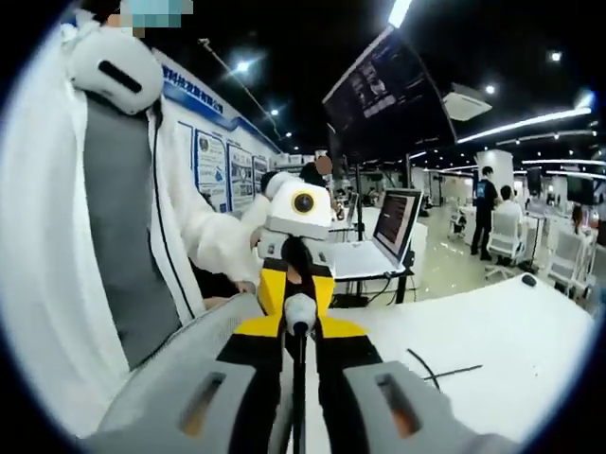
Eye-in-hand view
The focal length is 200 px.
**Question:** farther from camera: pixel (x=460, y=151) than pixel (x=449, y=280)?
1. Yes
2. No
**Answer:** 1.

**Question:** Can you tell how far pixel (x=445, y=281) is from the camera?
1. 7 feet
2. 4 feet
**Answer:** 1.

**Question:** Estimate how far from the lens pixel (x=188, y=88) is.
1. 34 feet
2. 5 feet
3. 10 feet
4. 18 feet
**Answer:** 2.

